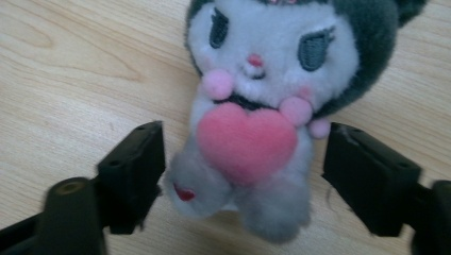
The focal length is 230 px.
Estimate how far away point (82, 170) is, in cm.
12.3
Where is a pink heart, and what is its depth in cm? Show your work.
Location: (246, 140)
Opposite edges: (211, 110), (281, 168)
Size in the image = √((281 − 211)² + (168 − 110)²) = 91 px
Physical size ≈ 2.5 cm
Distance from the camera = focal length × physical size ÷ size in the image = 230 × 2.5 ÷ 91 = 6.3 cm
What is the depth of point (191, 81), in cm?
11.8
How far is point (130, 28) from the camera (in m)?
0.12
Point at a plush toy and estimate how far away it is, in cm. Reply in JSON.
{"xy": [290, 55], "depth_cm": 7.0}
